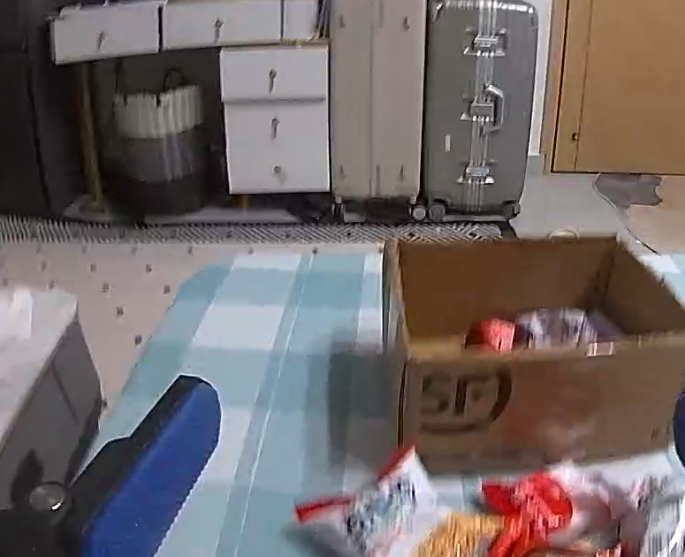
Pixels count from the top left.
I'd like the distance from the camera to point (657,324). 0.425 metres
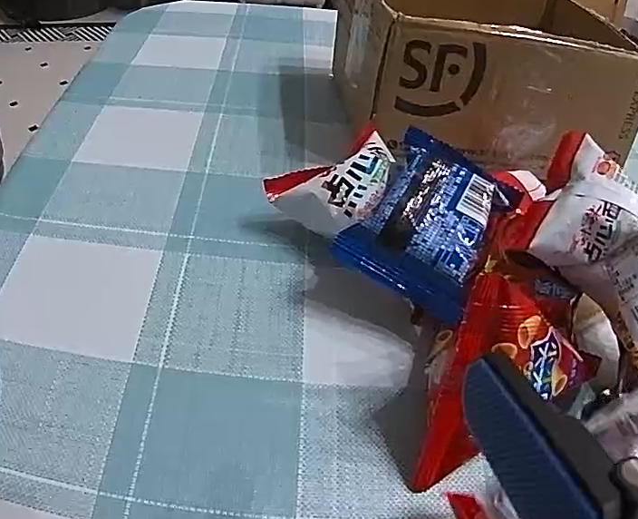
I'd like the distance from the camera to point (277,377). 0.287 metres
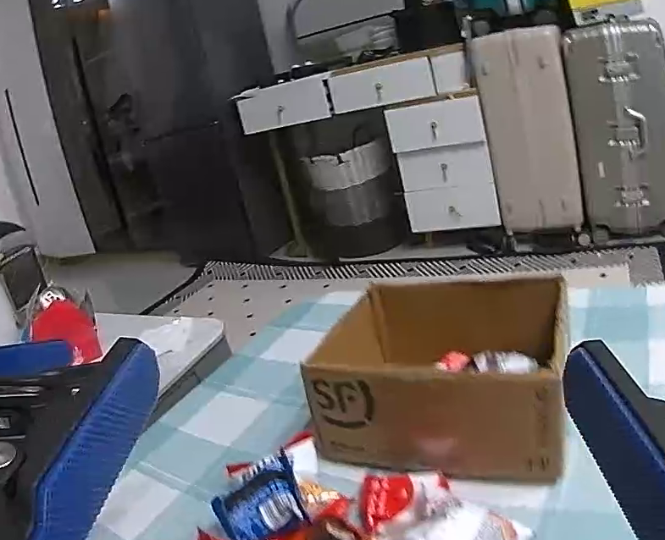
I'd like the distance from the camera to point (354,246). 2.480 metres
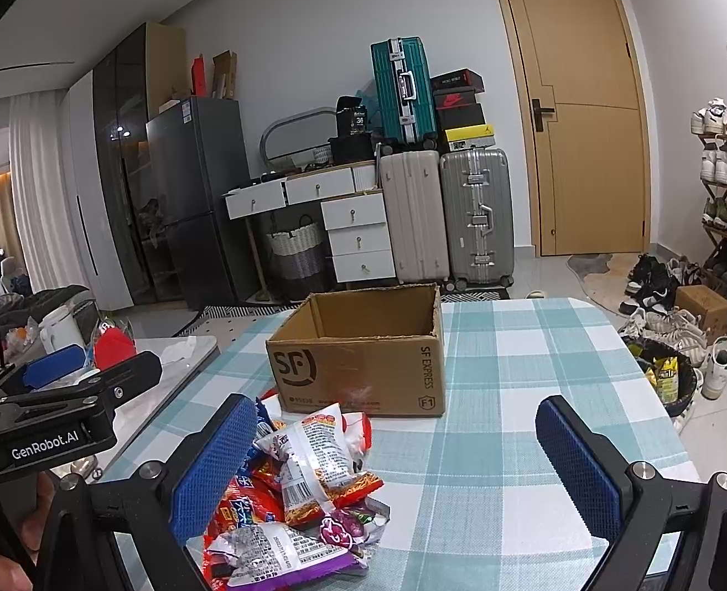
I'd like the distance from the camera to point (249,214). 2.321 metres
